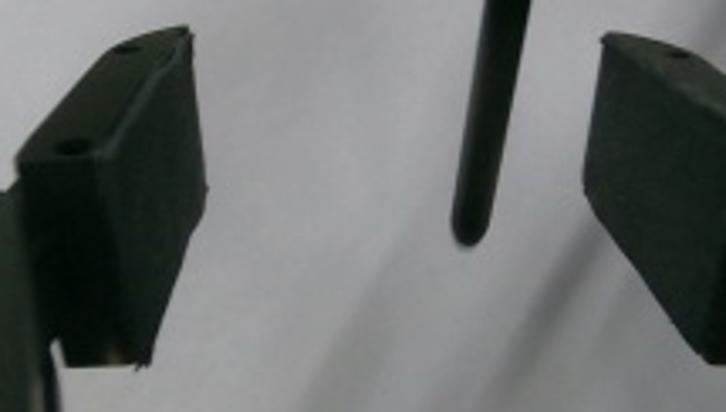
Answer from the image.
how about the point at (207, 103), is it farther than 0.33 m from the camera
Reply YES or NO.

NO

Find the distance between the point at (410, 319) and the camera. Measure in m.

Approximately 0.155 m

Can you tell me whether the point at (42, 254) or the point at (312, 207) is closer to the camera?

The point at (42, 254)

